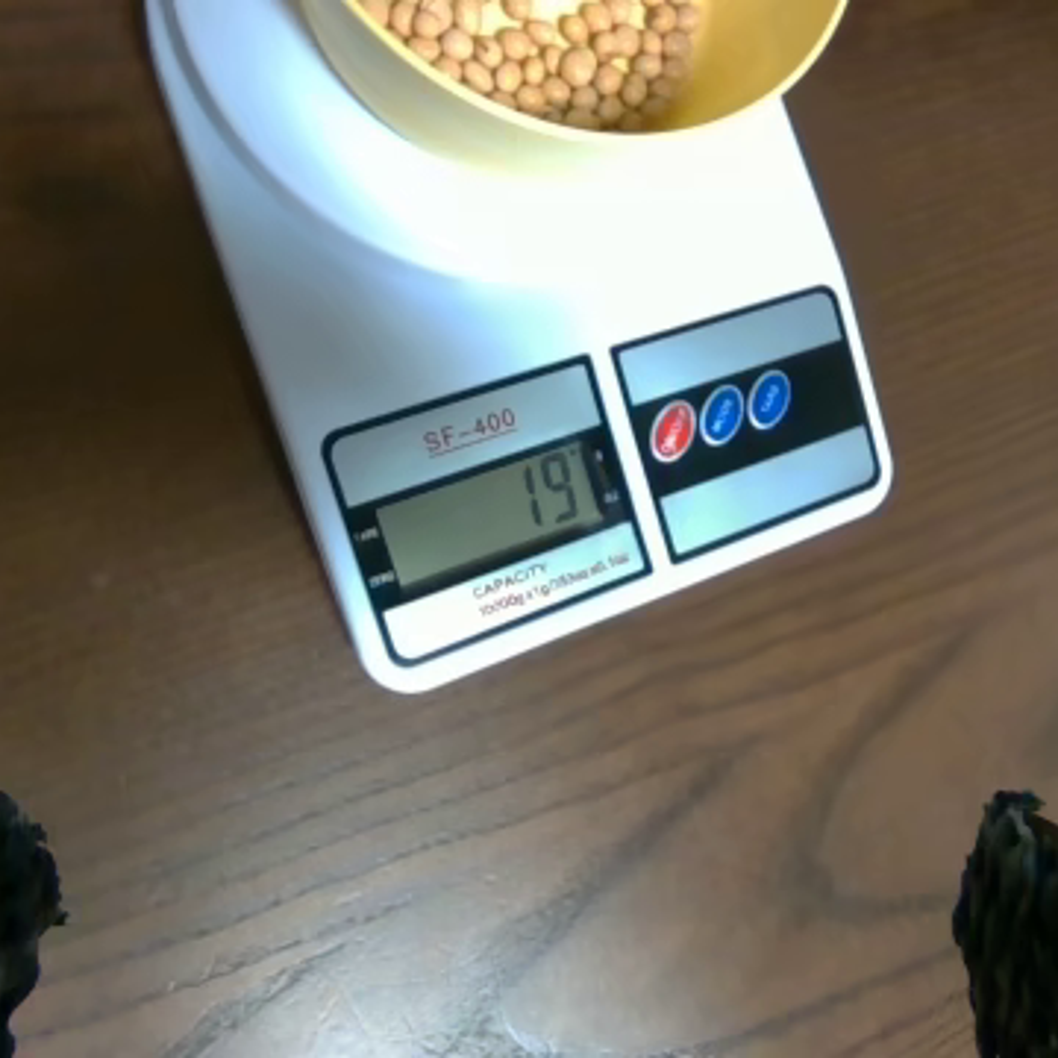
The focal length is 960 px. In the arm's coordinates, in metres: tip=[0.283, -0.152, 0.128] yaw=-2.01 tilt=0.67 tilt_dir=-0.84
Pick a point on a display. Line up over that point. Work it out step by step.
Display: at (521, 501)
Spot straight below the gripper: (338, 754)
Gap right in the picture ≈ 0.038 m
Gap up in the picture ≈ 0.059 m
Picture right, in the arm's axes = (cos(yaw), sin(yaw)) = (cos(-2.01), sin(-2.01)) = (-0.425, -0.905)
Picture up, in the arm's axes = (-sin(yaw), cos(yaw)) = (0.905, -0.425)
Move = gap right × picture right + gap up × picture up = 0.038 × (-0.425, -0.905) + 0.059 × (0.905, -0.425) = (0.037, -0.059) m
Goal = tip + move = (0.283, -0.152) + (0.037, -0.059) = (0.320, -0.211) m
Length of the move = √(0.037² + (-0.059)²) = 0.070 m
Lined up to begin with (within 0.02 m)? 0.070 ≥ 0.02, so no
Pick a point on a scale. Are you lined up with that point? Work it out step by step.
Scale: at (559, 351)
Spot straight below the gripper: (338, 754)
Gap right in the picture ≈ 0.045 m
Gap up in the picture ≈ 0.094 m
Picture right, in the arm's axes = (cos(yaw), sin(yaw)) = (cos(-2.01), sin(-2.01)) = (-0.425, -0.905)
Picture up, in the arm's axes = (-sin(yaw), cos(yaw)) = (0.905, -0.425)
Move = gap right × picture right + gap up × picture up = 0.045 × (-0.425, -0.905) + 0.094 × (0.905, -0.425) = (0.066, -0.081) m
Goal = tip + move = (0.283, -0.152) + (0.066, -0.081) = (0.349, -0.233) m
Length of the move = √(0.066² + (-0.081)²) = 0.104 m
Lined up (within 0.02 m)? 0.104 ≥ 0.02, so no
